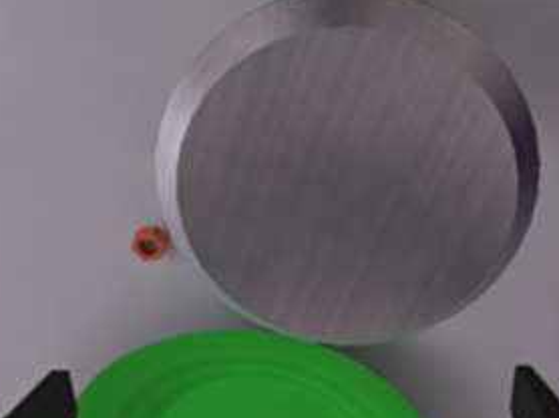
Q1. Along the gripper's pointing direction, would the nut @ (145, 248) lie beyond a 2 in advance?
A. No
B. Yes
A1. B.

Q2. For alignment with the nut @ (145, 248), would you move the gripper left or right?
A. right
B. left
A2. B.

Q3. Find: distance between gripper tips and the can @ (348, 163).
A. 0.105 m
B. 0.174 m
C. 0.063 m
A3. C.

